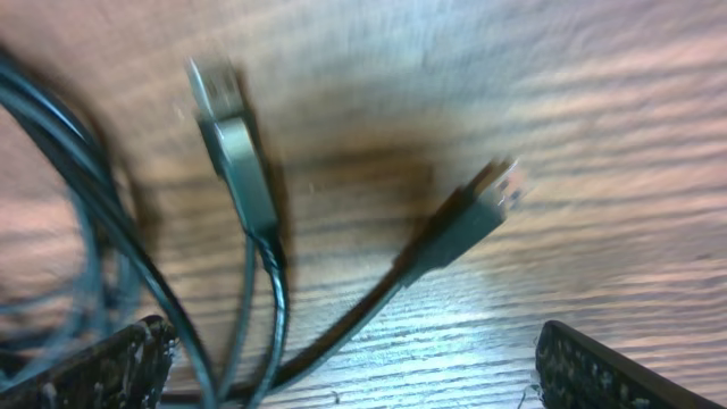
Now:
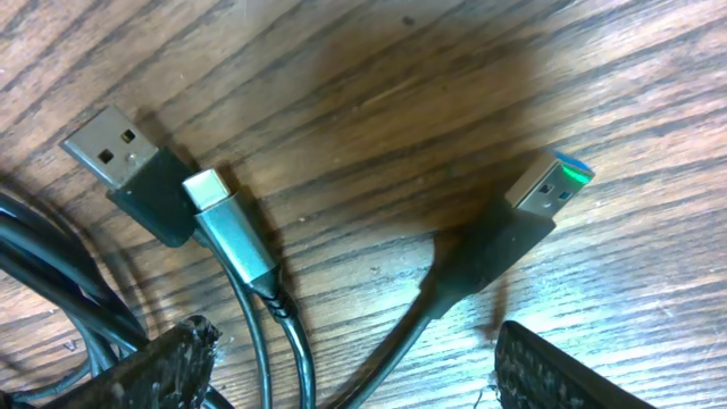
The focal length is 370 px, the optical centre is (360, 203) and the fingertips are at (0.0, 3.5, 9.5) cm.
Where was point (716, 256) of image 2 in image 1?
[603, 274]
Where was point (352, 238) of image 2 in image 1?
[348, 212]
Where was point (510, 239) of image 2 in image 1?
[472, 222]
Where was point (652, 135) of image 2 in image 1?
[569, 174]
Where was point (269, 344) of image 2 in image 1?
[255, 295]
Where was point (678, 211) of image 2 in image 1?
[582, 234]
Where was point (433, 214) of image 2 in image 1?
[413, 203]
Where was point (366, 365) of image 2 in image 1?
[329, 331]
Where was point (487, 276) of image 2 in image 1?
[452, 253]
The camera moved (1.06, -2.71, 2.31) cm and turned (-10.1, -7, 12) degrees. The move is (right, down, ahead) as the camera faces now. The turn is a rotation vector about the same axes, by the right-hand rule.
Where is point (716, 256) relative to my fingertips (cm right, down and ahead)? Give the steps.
Same point in image 1: (603, 274)
Lens distortion: small
Corrected for the turn = (603, 274) rotated by (10.1, 7, -12) degrees = (675, 151)
Shift in y = 151 − 256 = -105 px
Pixels from centre = 151 − 203 = -52 px
Depth = (focal length × move down − pixels from centre × move ahead) / shift = (370 × (-2.71) − (-52) × 2.31) / (-105) = (-1002.7 − (-120.12)) / (-105) = -882.58 / (-105) = 8.4 cm
Right of the camera = (x − centre x) × depth / focal length = (716 − 360) × 8.4 / 370 = 8.1 cm
Down from the camera = (y − centre y) × depth / focal length = (256 − 203) × 8.4 / 370 = 1.2 cm
From the fingertips = (right, down, depth) − fingertips = (8.1, 1.2, 8.4) − (0.0, 3.5, 9.5) = (8.1, -2.3, -1.1) cm
Between the fingers? no
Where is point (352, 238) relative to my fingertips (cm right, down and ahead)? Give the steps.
Same point in image 1: (348, 212)
Lens distortion: small
Corrected for the turn = (348, 212) rotated by (10.1, 7, -12) degrees = (388, 144)
Shift in y = 144 − 238 = -94 px
Pixels from centre = 144 − 203 = -59 px
Depth = (focal length × move down − pixels from centre × move ahead) / shift = (370 × (-2.71) − (-59) × 2.31) / (-94) = (-1002.7 − (-136.29)) / (-94) = -866.41 / (-94) = 9.2 cm
Right of the camera = (x − centre x) × depth / focal length = (352 − 360) × 9.2 / 370 = -0.2 cm
Down from the camera = (y − centre y) × depth / focal length = (238 − 203) × 9.2 / 370 = 0.9 cm
From the fingertips = (right, down, depth) − fingertips = (-0.2, 0.9, 9.2) − (0.0, 3.5, 9.5) = (-0.2, -2.6, -0.3) cm
Between the fingers? no
